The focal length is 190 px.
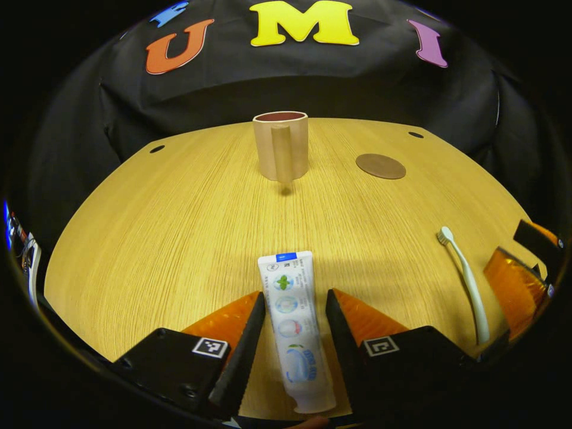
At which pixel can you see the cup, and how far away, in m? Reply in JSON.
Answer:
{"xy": [281, 146], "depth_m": 0.206}

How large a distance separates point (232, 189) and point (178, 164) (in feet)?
0.65

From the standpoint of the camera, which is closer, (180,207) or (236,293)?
(236,293)

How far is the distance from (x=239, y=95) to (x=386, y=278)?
0.65m

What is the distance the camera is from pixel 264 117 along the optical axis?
0.24 meters

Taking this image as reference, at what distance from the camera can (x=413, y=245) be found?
16.9 cm

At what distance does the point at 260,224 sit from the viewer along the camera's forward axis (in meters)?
0.21

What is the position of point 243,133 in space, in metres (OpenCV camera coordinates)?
(-0.112, -0.239, 0.449)

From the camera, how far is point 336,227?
19.7cm

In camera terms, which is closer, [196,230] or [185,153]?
[196,230]

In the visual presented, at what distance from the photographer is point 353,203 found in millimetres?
222

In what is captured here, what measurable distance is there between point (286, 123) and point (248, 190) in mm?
114

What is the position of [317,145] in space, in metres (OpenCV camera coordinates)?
(0.062, -0.157, 0.355)

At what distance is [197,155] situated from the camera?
37.4 centimetres

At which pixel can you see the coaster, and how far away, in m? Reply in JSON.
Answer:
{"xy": [381, 166], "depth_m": 0.284}

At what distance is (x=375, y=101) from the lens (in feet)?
1.56

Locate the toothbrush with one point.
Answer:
(469, 279)

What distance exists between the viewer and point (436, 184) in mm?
243

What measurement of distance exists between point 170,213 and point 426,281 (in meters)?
0.32

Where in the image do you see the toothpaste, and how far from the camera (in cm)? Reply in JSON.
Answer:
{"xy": [294, 325], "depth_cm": 11.6}

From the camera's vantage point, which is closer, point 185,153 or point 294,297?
point 294,297
